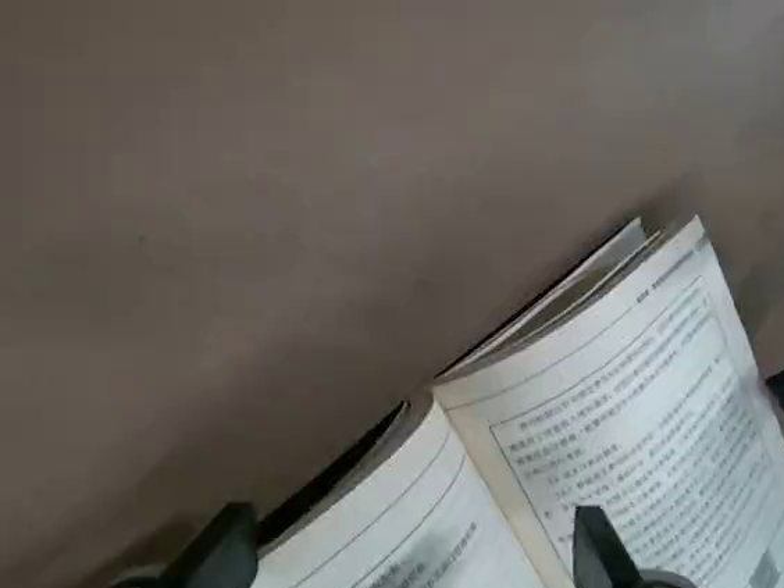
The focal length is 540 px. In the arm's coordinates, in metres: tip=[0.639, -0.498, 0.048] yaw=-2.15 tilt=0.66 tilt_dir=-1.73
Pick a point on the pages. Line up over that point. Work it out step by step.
Pages: at (410, 560)
Going straight down, the gripper lands at: (405, 508)
Gap right in the picture ≈ 0.003 m
Gap up in the picture ≈ -0.015 m
Picture right, in the arm's axes = (cos(yaw), sin(yaw)) = (cos(-2.15), sin(-2.15)) = (-0.547, -0.837)
Picture up, in the arm's axes = (-sin(yaw), cos(yaw)) = (0.837, -0.547)
Move = gap right * picture right + gap up * picture up = 0.003 * (-0.547, -0.837) + (-0.015) * (0.837, -0.547) = (-0.014, 0.006) m
Goal = tip + move = (0.639, -0.498) + (-0.014, 0.006) = (0.625, -0.492) m
Distance to move = sqrt((-0.014)^2 + 0.006^2) = 0.015 m
Lined up to begin with (within 0.02 m)? 0.015 < 0.02, so yes
